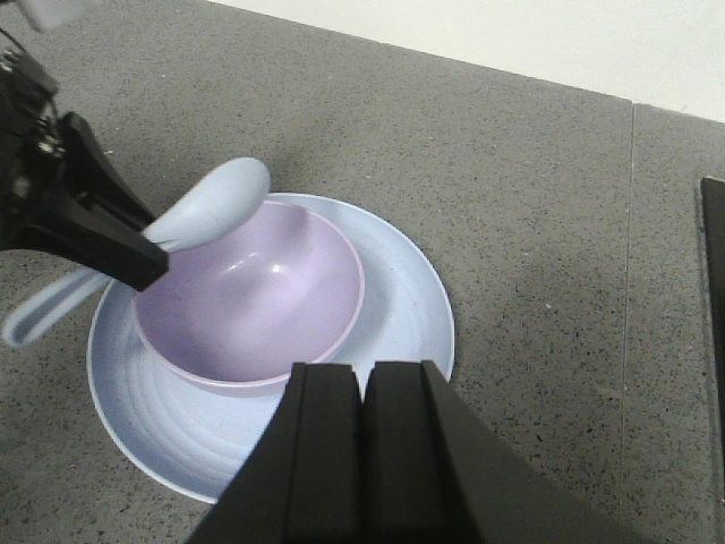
Q1. Who's closer to the camera, the spoon at column 216, row 204 or the speckled grey countertop at column 544, row 204?
A1. spoon

Q2. Is it the spot at pixel column 537, row 336 or the spot at pixel column 68, row 185 that's farther from the camera?
A2. spot at pixel column 537, row 336

Q3. Is the separation between the plate at column 408, row 307 and the camera under 80 centimeters? (yes/no)
A3. yes

